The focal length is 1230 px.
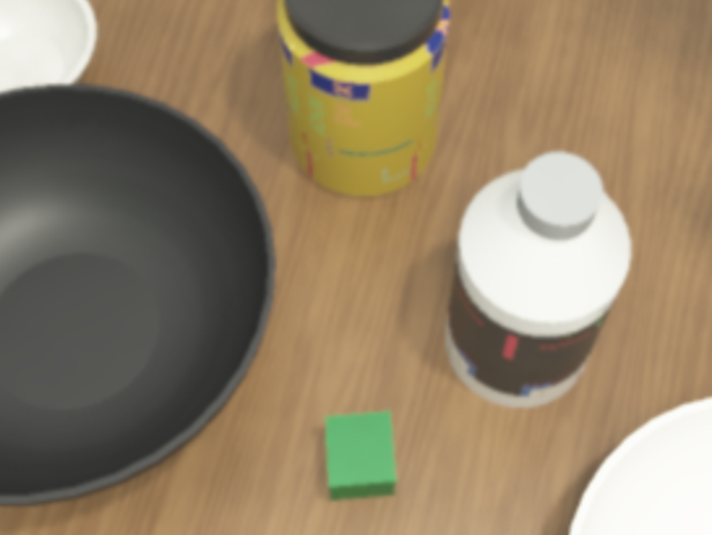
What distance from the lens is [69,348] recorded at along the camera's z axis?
56.4 centimetres

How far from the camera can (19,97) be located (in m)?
0.556

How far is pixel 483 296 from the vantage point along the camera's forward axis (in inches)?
18.48

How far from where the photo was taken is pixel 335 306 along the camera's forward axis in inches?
22.67

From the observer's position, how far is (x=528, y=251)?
17.77 inches

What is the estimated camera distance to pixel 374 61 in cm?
49.6

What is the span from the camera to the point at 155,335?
566 millimetres

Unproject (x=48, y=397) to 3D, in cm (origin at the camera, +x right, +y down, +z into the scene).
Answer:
(-13.2, 5.6, 55.4)

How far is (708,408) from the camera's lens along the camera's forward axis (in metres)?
0.497

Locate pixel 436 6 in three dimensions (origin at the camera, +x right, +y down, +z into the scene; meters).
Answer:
(0.033, -0.107, 0.497)

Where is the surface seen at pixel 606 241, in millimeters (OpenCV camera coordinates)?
(95, -10, 459)

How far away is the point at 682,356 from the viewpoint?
0.563 m
